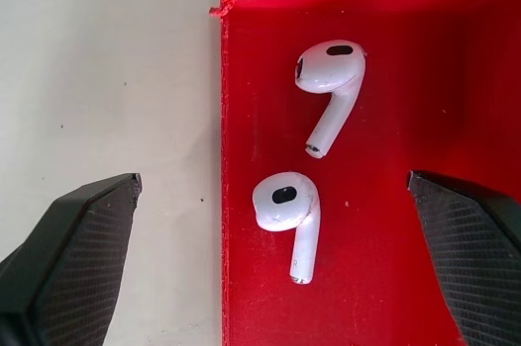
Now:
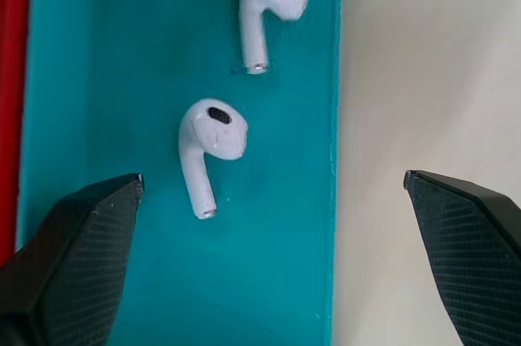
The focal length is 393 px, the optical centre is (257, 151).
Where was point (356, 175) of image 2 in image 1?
out of view
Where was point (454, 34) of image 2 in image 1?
out of view
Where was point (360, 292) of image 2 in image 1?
out of view
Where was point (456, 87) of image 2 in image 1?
out of view
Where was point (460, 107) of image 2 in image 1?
out of view
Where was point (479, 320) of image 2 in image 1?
on the gripper
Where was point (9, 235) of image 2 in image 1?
on the gripper
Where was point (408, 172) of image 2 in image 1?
on the gripper
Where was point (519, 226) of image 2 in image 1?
on the gripper
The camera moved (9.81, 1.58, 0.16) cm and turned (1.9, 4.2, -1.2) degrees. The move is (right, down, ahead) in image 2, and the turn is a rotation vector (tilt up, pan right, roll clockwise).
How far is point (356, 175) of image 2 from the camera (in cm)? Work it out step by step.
In image 1: out of view, so can't triangulate
Estimated depth ≈ 13.3 cm
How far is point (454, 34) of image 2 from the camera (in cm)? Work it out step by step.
In image 1: out of view, so can't triangulate
Estimated depth ≈ 13.8 cm
